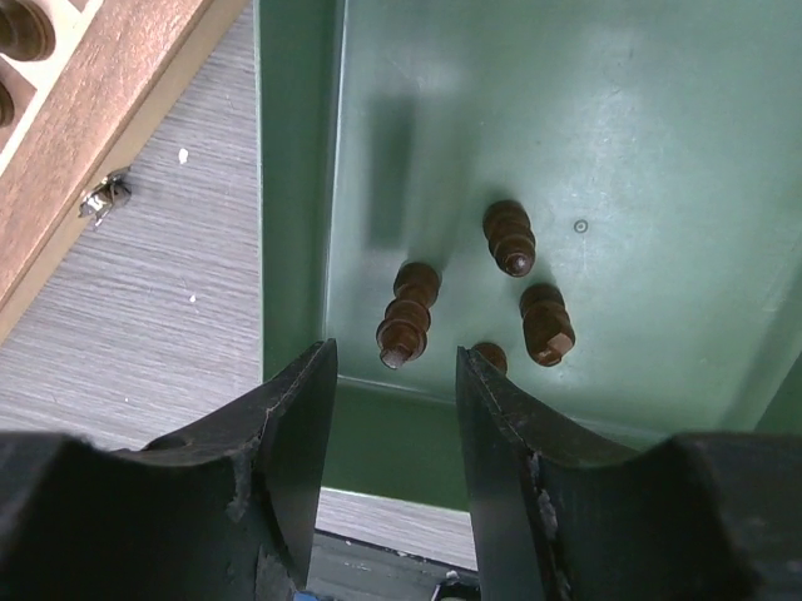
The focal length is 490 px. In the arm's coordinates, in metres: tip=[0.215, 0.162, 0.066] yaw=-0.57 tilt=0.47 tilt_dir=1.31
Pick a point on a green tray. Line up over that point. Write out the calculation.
Green tray: pixel (642, 122)
Where the gripper would land: (393, 359)
Offset right in the picture: about 0.074 m
Offset up in the picture: about 0.065 m
Picture right, in the arm's axes = (cos(yaw), sin(yaw)) = (cos(-0.57), sin(-0.57)) = (0.842, -0.540)
Picture up, in the arm's axes = (-sin(yaw), cos(yaw)) = (0.540, 0.842)
Move = offset right * picture right + offset up * picture up = 0.074 * (0.842, -0.540) + 0.065 * (0.540, 0.842) = (0.097, 0.015) m
New position = tip + move = (0.215, 0.162) + (0.097, 0.015) = (0.312, 0.177) m
Length of the move = sqrt(0.097^2 + 0.015^2) = 0.098 m
Lined up to begin with (within 0.02 m)? 0.098 >= 0.02, so no
